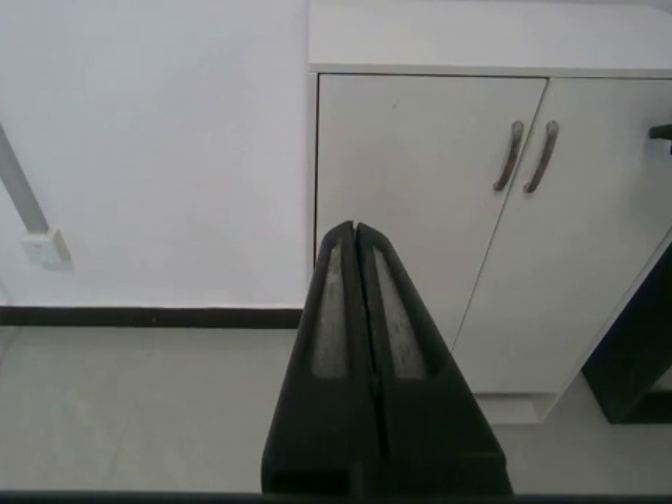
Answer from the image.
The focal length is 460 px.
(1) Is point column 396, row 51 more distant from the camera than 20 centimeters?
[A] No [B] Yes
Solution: [B] Yes
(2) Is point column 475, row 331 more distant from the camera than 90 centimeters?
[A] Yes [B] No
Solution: [B] No
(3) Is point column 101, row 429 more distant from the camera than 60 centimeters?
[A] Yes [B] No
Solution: [A] Yes
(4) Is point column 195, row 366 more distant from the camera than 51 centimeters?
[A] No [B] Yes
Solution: [B] Yes
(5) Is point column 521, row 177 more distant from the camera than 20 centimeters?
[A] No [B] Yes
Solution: [B] Yes
